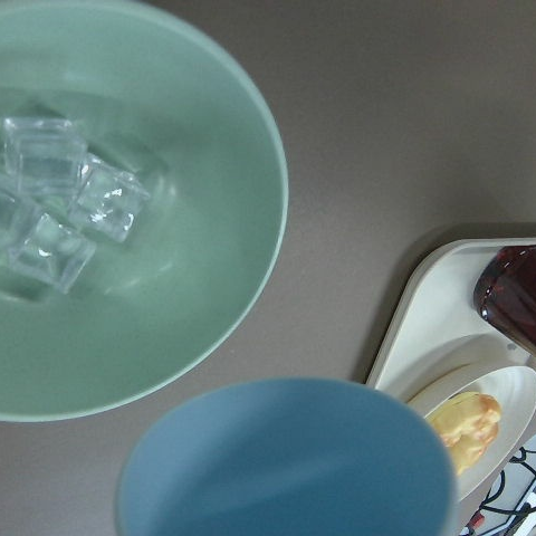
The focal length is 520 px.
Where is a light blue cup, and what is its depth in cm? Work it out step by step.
Pixel: (295, 457)
Opposite edges: (131, 457), (447, 457)
Apparent size = 447 − 131 = 316 px
Physical size ≈ 11.2 cm
Depth = focal length × physical size / apparent size = 520 × 11.2 / 316 = 18.4 cm
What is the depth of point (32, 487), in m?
0.273
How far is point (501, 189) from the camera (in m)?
0.332
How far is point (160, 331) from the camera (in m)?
0.224
